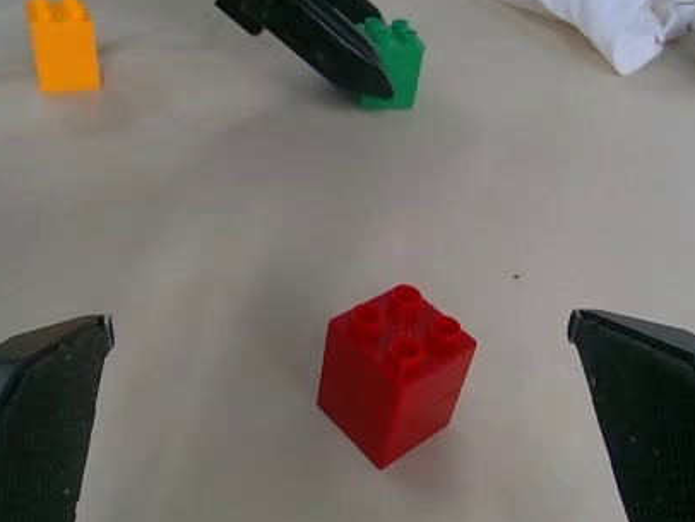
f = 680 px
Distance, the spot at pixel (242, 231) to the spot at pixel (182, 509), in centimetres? 12.6 cm
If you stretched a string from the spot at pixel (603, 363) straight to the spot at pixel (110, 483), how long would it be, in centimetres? 14.2 cm
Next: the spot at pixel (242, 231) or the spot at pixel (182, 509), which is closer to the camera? The spot at pixel (182, 509)
